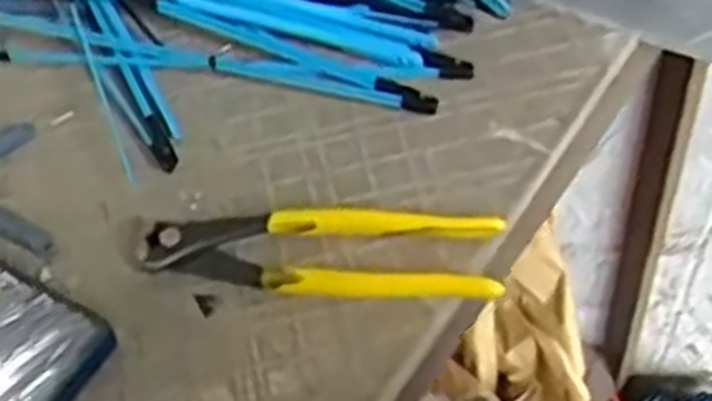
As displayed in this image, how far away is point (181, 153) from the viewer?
521 mm

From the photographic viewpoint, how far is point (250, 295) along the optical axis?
46.0cm

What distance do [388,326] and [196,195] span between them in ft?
0.414

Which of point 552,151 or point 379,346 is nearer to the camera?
point 379,346

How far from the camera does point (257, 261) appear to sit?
47.3 centimetres

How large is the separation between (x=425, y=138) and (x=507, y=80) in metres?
0.053

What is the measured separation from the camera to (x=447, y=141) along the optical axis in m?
0.504

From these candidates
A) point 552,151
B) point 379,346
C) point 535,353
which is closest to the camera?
point 379,346

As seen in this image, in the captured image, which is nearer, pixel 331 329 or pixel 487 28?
pixel 331 329

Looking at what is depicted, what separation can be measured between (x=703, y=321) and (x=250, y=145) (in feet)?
2.044

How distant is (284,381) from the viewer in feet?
1.413

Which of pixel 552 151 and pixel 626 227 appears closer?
pixel 552 151

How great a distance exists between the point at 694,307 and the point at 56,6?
0.677 m

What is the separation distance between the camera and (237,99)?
547 mm

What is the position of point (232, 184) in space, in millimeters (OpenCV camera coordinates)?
(-62, -8, 507)

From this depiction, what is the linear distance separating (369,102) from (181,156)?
100mm

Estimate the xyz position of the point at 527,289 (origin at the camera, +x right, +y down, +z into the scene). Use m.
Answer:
(0.159, 0.083, 0.942)

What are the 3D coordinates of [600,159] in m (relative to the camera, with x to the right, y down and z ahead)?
(0.217, -0.036, 0.912)

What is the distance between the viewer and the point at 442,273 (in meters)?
0.444

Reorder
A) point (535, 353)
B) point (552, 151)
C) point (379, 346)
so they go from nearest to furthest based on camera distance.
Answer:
1. point (379, 346)
2. point (552, 151)
3. point (535, 353)

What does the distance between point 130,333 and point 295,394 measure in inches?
3.41

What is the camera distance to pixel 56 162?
528 mm

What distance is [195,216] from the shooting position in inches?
19.42
